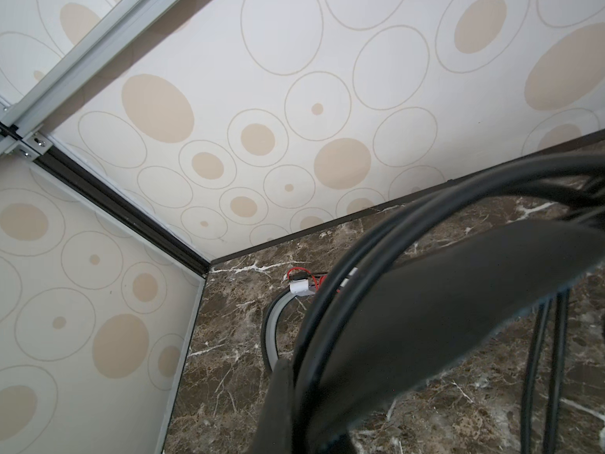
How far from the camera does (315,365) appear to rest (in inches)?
2.74

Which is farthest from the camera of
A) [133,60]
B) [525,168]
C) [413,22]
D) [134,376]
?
[134,376]

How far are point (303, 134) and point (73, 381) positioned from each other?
0.52m

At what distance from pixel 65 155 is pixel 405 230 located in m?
0.60

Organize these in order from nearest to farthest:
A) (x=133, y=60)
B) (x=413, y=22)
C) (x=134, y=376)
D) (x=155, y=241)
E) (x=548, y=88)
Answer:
(x=413, y=22)
(x=133, y=60)
(x=548, y=88)
(x=134, y=376)
(x=155, y=241)

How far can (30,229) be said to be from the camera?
41.1 centimetres

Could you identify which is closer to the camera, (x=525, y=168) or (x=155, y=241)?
(x=525, y=168)

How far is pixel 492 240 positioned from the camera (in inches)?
3.24

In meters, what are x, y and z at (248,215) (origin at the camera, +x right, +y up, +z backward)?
(-0.120, 0.023, -0.577)

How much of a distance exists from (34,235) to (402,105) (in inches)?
24.16

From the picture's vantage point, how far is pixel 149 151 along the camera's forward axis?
0.46 meters

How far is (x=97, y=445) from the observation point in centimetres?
41.3

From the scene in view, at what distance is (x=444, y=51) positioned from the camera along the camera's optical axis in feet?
1.15

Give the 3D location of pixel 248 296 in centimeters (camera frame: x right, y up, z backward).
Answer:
(-11.1, -13.5, -53.9)

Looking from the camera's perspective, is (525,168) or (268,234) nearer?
(525,168)

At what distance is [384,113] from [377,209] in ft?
0.56

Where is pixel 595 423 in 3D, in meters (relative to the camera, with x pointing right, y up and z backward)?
(0.276, -0.172, -0.250)

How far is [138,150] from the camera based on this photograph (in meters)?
0.46

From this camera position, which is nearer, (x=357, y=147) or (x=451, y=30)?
(x=451, y=30)

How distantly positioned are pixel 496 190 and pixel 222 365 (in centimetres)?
51.2

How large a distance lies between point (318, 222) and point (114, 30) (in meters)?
0.43

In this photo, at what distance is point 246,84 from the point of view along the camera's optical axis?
38.1cm

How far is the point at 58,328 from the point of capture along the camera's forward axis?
1.342 ft
